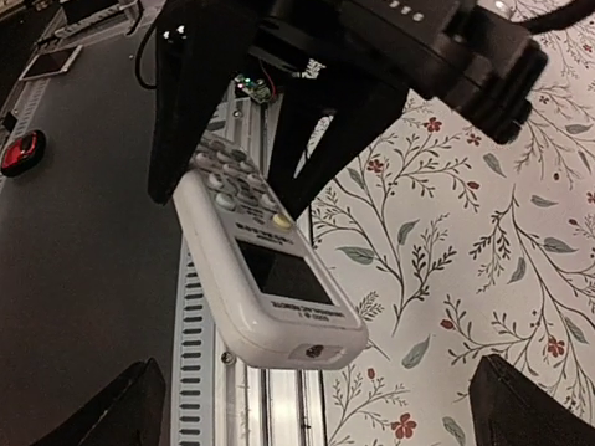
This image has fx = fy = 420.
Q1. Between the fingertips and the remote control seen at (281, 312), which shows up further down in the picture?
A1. the fingertips

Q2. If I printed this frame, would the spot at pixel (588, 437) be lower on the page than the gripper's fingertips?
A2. yes

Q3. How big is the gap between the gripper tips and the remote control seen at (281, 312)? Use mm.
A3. 21

